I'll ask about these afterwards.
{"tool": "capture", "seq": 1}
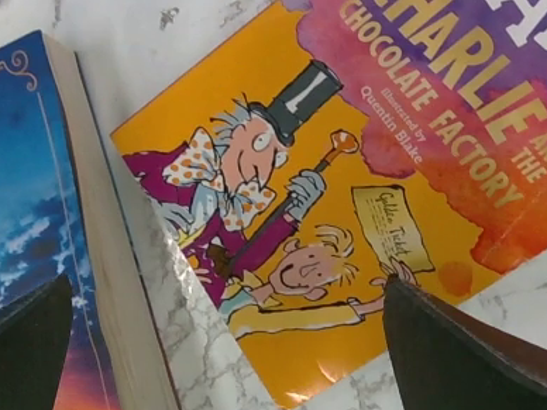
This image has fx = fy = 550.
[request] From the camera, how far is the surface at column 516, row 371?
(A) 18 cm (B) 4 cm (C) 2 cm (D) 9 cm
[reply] D
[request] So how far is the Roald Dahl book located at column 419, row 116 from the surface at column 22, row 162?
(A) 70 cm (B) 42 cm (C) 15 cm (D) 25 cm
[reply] C
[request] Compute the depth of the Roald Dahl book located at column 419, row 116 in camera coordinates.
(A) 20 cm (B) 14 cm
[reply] A
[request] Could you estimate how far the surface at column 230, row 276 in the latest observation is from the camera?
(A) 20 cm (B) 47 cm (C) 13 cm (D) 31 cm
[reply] A
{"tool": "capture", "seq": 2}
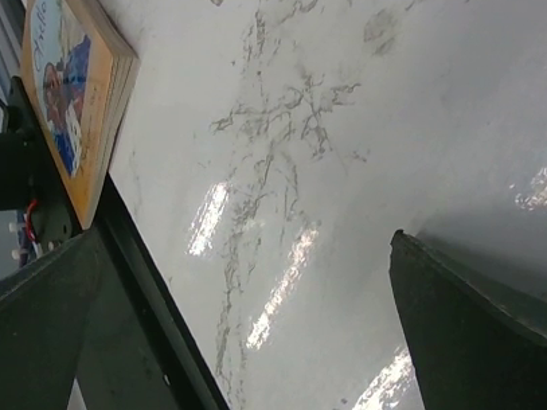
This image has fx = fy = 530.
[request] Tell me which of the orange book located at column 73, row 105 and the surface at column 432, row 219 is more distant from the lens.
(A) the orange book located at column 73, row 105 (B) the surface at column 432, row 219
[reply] A
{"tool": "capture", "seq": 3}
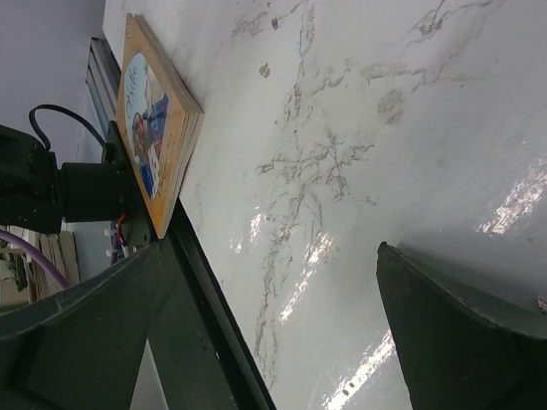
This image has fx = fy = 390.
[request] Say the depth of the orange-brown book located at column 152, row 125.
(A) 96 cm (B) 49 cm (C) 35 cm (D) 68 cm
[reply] C
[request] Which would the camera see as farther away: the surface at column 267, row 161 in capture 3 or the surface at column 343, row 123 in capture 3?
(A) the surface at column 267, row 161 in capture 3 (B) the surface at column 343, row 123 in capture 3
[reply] A
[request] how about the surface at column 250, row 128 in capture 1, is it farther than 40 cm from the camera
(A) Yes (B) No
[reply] B
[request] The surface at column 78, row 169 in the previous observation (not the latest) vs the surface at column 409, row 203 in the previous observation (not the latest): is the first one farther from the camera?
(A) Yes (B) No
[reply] A
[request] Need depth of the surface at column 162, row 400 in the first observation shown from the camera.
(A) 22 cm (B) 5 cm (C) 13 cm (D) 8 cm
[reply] A
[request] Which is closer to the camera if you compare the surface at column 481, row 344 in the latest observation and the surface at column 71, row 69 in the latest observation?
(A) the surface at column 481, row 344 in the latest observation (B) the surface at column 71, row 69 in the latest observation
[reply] A
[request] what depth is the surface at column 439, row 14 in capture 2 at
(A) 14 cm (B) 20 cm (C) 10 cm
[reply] A
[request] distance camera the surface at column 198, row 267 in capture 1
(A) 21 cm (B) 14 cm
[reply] A
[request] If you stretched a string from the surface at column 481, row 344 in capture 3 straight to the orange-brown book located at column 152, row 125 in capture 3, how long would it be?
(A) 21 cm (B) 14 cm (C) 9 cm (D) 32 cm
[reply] D
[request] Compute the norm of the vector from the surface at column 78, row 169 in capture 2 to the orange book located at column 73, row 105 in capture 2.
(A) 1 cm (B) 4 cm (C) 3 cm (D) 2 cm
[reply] B
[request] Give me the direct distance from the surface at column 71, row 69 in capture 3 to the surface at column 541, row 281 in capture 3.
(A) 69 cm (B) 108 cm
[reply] A
